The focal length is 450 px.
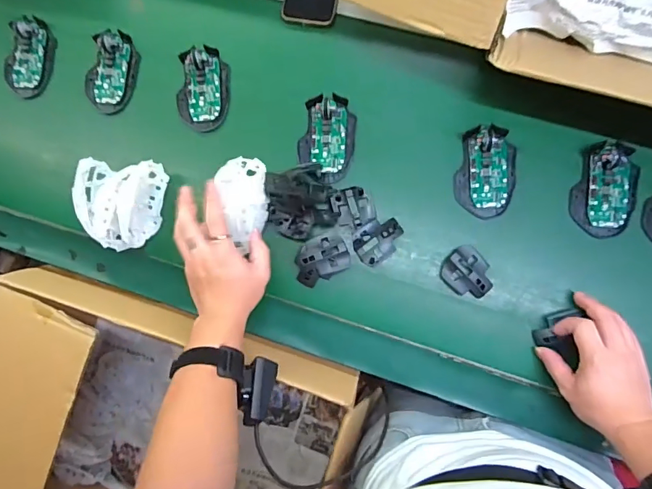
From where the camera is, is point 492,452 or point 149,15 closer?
point 492,452

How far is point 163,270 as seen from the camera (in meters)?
0.639

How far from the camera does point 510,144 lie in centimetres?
58.7

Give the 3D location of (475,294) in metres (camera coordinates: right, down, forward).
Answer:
(0.189, 0.064, 0.574)

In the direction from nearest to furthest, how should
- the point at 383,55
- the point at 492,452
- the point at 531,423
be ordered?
the point at 492,452
the point at 531,423
the point at 383,55

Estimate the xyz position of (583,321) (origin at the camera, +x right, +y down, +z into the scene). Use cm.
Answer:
(28.8, 8.7, 50.6)

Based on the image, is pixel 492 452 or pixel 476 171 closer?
pixel 492 452

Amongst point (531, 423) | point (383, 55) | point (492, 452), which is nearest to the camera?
point (492, 452)

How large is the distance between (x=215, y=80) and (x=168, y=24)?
4.48 inches

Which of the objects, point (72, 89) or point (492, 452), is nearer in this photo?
point (492, 452)

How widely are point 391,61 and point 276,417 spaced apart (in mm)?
603

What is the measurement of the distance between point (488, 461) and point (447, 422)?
138mm

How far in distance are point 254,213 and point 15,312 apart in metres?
0.325

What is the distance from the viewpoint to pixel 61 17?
669 millimetres

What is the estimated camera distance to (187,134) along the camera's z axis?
657 mm

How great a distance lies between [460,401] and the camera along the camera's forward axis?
0.580 metres

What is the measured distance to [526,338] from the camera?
569 mm

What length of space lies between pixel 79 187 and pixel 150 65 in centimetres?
20.5

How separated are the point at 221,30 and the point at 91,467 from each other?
758 millimetres

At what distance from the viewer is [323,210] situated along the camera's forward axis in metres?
0.594

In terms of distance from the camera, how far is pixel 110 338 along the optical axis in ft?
2.689

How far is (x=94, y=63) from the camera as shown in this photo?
0.656 metres

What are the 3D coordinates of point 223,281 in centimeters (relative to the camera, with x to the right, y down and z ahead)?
(-11.1, 4.0, 48.6)
